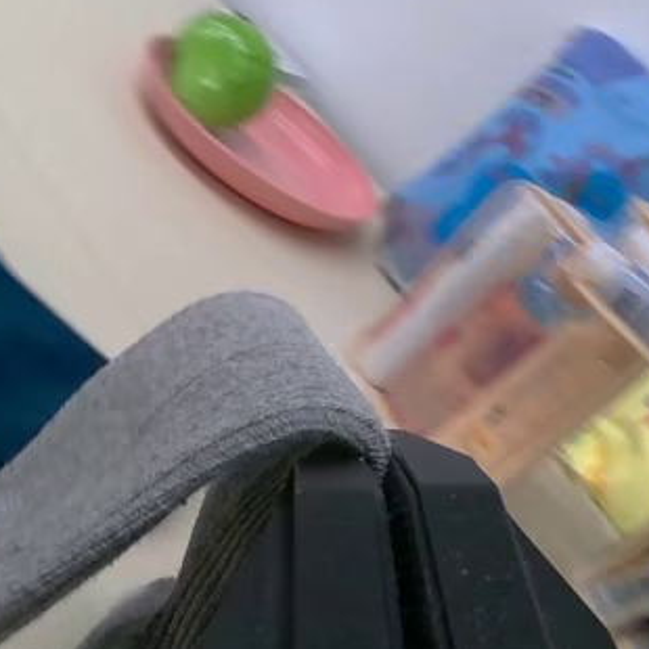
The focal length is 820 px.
Prompt: Let me know whether the green fruit exceeds 1.1 inches in width.
Response: Yes.

Prompt: Please compare the green fruit and the grey sock at (229,392) and say which is nearer to the camera.
Response: The grey sock.

Prompt: I'd like the distance from the camera to the pink plate.
Response: 24.0 inches.

